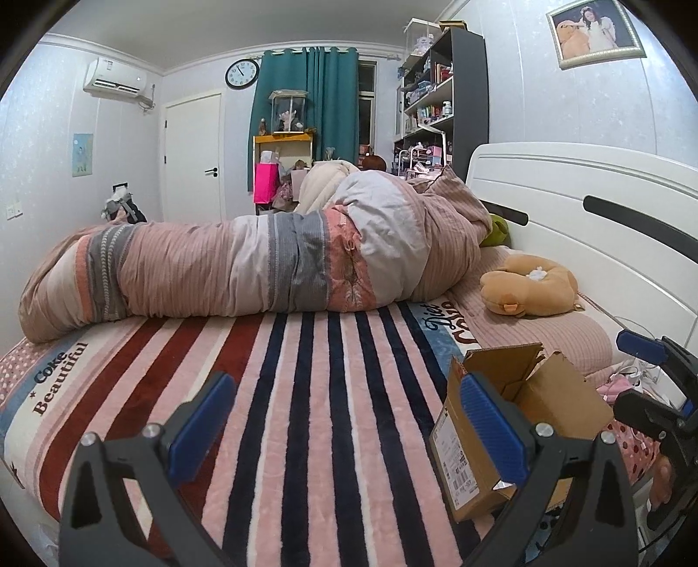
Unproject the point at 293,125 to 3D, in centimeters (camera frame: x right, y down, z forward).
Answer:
(-56.3, -173.1, 228.9)

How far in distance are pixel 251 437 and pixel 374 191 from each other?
61.0 centimetres

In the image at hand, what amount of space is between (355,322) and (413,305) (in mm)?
196

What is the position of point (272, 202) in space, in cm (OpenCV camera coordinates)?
(-77.0, -93.7, 250.2)

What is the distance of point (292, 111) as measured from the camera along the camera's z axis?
2.22 meters

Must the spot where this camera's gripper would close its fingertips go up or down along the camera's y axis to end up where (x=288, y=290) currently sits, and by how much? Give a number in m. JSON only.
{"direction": "up", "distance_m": 0.046}

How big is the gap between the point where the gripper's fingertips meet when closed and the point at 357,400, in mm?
340

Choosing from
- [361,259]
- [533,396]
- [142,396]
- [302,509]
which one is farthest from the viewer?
[361,259]

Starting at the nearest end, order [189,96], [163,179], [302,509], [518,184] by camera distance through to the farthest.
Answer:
[302,509]
[518,184]
[189,96]
[163,179]

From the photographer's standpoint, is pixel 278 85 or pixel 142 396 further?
pixel 278 85

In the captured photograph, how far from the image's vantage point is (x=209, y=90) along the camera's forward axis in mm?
2118

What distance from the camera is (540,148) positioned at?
0.75m

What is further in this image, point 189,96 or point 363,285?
point 189,96

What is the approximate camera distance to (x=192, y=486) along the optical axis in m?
0.24

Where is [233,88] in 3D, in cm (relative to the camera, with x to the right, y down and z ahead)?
(-132.3, -237.2, 216.5)

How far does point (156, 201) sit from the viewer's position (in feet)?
8.25

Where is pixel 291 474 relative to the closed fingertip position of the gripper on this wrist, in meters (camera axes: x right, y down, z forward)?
(-0.077, 0.207, 0.168)

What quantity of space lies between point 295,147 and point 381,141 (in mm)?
948

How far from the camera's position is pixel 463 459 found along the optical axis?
24.0 centimetres

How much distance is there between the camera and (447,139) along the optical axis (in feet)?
4.91

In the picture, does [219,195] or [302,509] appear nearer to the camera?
[302,509]

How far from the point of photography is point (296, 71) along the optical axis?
2100 millimetres

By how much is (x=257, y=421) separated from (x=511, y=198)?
123.9 cm

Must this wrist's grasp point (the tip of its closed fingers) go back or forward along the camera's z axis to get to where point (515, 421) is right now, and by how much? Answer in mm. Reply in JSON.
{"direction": "back", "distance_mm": 61}

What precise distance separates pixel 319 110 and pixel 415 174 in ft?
5.02

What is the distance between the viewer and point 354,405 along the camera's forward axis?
0.43 m

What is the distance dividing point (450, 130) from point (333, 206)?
1228 mm
